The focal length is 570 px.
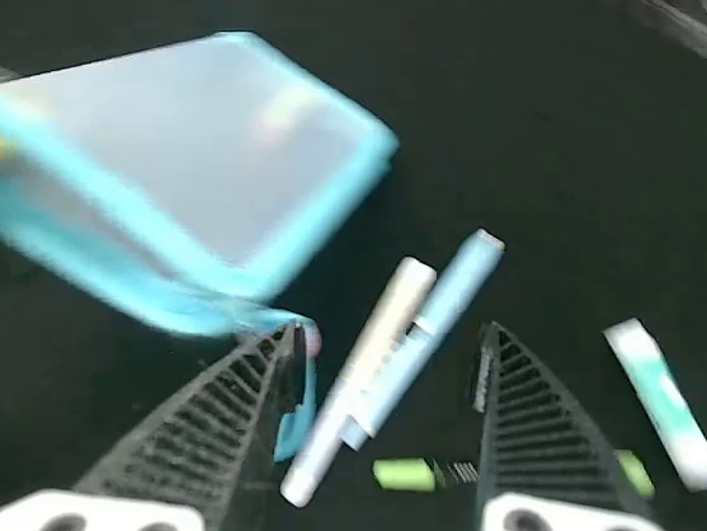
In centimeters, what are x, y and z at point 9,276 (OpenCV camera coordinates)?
(-18.2, 0.6, 30.9)

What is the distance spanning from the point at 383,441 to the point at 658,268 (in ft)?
0.631

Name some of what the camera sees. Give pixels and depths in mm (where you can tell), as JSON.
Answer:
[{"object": "green highlighter", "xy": [403, 471], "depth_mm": 292}, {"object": "cream pen", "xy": [375, 341], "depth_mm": 308}, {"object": "pouch", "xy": [189, 164]}]

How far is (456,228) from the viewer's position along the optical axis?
33.6cm

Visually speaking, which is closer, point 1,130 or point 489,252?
point 1,130

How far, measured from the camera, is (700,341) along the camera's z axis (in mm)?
326

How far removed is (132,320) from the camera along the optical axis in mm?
307

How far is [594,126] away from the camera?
1.203ft

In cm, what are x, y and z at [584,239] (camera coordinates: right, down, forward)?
(13.8, -1.6, 34.0)

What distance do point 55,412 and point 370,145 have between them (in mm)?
216

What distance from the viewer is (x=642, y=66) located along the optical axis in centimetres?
38.5

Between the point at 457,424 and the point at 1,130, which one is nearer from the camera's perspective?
the point at 1,130

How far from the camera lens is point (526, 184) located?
1.143 feet

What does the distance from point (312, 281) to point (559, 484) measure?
0.242m

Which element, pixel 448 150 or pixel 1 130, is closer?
pixel 1 130

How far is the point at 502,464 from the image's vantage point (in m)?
0.088

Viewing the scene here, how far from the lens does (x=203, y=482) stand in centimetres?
8.6

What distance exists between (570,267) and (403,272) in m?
0.100
